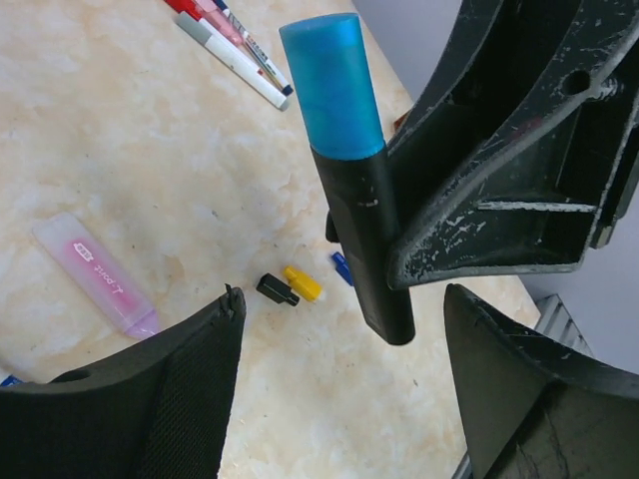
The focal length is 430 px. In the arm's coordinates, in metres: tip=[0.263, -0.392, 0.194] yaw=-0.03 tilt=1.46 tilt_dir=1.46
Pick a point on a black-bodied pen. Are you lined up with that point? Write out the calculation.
Black-bodied pen: pixel (323, 39)
Spot straight below the gripper: (347, 295)
Error right in the picture ≈ -0.052 m
Error up in the picture ≈ 0.028 m
Picture right, in the arm's axes = (cos(yaw), sin(yaw)) = (cos(-0.03), sin(-0.03)) = (1.000, -0.030)
Picture up, in the arm's axes = (-sin(yaw), cos(yaw)) = (0.030, 1.000)
Move = error right × picture right + error up × picture up = -0.052 × (1.000, -0.030) + 0.028 × (0.030, 1.000) = (-0.051, 0.030) m
New position = tip + move = (0.263, -0.392) + (-0.051, 0.030) = (0.212, -0.362) m
Length of the move = √((-0.051)² + 0.030²) = 0.059 m
Lined up (within 0.02 m)? 0.059 ≥ 0.02, so no
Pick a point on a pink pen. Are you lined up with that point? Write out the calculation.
Pink pen: pixel (95, 269)
Spot straight below the gripper: (347, 295)
Error right in the picture ≈ -0.064 m
Error up in the picture ≈ 0.056 m
Picture right, in the arm's axes = (cos(yaw), sin(yaw)) = (cos(-0.03), sin(-0.03)) = (1.000, -0.030)
Picture up, in the arm's axes = (-sin(yaw), cos(yaw)) = (0.030, 1.000)
Move = error right × picture right + error up × picture up = -0.064 × (1.000, -0.030) + 0.056 × (0.030, 1.000) = (-0.062, 0.058) m
New position = tip + move = (0.263, -0.392) + (-0.062, 0.058) = (0.201, -0.334) m
Length of the move = √((-0.062)² + 0.058²) = 0.085 m
Lined up (within 0.02 m)? 0.085 ≥ 0.02, so no
